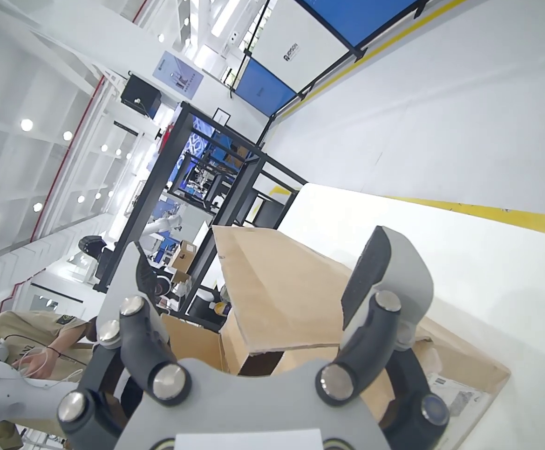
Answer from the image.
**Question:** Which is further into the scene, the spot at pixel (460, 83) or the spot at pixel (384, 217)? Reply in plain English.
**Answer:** The spot at pixel (460, 83), by depth.

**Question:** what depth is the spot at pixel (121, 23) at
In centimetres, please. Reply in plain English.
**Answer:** 258.9 cm.

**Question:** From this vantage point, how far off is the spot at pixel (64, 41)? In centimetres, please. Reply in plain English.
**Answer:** It's about 251.0 cm away.

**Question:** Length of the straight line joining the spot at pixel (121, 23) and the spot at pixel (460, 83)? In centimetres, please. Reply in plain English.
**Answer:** Best guess: 380.6 cm.

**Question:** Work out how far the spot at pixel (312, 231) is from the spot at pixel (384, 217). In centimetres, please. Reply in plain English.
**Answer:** They're about 22.7 cm apart.

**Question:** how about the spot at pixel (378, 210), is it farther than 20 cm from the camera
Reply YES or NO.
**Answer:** YES

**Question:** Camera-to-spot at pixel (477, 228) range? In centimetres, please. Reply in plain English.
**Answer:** I'd say 28.6 cm.

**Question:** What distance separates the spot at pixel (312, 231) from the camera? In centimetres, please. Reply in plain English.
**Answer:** About 62.2 cm from the camera.

